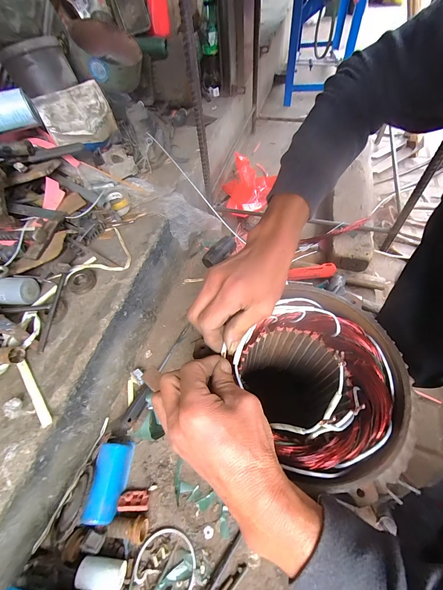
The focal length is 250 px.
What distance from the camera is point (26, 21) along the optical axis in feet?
1.931

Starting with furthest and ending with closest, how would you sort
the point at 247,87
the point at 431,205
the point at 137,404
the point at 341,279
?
the point at 431,205, the point at 247,87, the point at 341,279, the point at 137,404

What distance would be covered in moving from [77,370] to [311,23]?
273.8 cm

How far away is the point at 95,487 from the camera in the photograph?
1.403 ft

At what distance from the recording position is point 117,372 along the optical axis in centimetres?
52.7

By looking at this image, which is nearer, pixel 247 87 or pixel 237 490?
pixel 237 490

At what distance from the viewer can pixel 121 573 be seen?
385 mm

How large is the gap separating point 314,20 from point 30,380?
109.27 inches

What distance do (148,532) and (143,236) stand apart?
557 mm

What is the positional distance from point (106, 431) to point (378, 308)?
2.202ft

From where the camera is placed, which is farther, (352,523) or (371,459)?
(371,459)

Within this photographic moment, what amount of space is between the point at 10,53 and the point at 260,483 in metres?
0.913

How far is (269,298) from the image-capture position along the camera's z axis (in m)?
0.265

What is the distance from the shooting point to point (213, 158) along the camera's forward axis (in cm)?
88.2

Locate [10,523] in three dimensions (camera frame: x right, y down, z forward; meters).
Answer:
(-0.289, 0.313, 0.349)

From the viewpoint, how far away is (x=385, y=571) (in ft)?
0.554

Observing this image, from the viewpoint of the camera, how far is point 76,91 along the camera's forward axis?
0.615 metres

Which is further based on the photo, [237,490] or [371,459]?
[371,459]

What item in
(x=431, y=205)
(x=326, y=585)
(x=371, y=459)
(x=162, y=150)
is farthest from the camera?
(x=431, y=205)

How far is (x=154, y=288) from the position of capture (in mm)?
608

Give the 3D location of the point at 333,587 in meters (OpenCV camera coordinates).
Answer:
(0.072, 0.188, 0.164)

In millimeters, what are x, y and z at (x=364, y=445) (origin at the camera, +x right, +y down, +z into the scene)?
(142, 150, 254)

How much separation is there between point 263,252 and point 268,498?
213 mm
